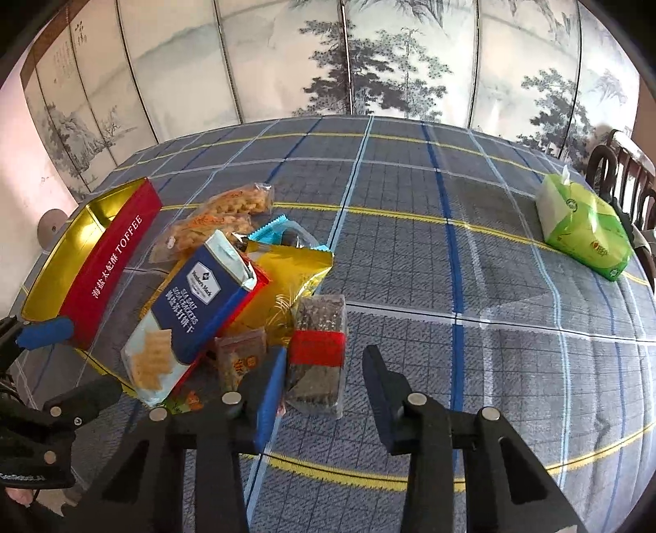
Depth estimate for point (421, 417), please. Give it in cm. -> 6.6
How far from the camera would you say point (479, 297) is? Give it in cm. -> 16.5
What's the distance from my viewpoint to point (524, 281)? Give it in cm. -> 16.8
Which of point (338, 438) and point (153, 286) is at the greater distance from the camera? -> point (153, 286)
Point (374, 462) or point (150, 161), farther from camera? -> point (150, 161)
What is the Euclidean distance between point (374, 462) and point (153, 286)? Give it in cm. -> 23.0
